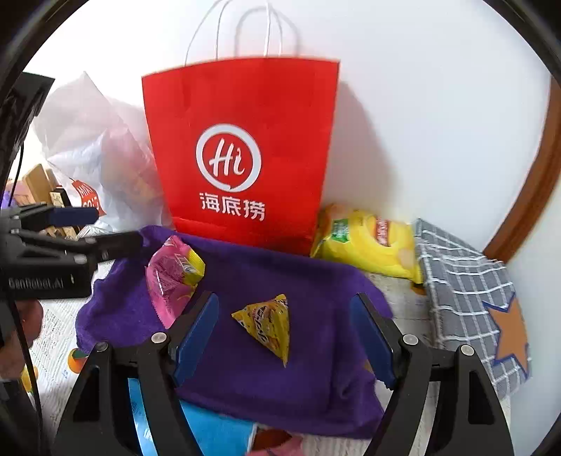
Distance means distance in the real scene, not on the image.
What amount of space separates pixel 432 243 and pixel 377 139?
0.653 ft

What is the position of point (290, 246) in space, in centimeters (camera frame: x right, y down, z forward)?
(0.7, 1.0, 29.5)

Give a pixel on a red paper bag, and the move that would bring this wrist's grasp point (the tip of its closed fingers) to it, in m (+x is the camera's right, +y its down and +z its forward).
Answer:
[242, 150], offset (-0.048, -0.132, 0.088)

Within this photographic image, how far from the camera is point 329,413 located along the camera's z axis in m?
0.158

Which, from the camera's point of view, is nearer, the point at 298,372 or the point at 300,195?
the point at 298,372

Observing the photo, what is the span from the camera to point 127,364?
0.174ft

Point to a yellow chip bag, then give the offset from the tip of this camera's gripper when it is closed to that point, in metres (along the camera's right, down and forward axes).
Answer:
(368, 242), offset (0.123, -0.032, 0.178)

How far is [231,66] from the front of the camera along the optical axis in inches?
6.01

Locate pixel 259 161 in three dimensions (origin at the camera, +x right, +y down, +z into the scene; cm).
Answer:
(-2.7, -8.3, 22.2)

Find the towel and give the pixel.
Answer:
(316, 368)

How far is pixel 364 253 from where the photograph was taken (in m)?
0.300

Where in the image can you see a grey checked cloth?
(470, 290)

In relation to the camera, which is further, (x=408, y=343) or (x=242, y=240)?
(x=242, y=240)

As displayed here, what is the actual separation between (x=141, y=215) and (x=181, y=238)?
0.090 meters

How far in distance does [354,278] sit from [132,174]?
1.190ft

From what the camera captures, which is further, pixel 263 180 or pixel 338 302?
pixel 338 302

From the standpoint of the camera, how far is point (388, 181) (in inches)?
12.75

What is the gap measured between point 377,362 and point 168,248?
0.828ft

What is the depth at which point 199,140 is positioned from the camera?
0.709ft

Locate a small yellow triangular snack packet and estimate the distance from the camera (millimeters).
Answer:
(269, 325), 196 millimeters

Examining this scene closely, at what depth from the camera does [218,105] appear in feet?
0.606

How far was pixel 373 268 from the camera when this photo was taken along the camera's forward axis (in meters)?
0.300
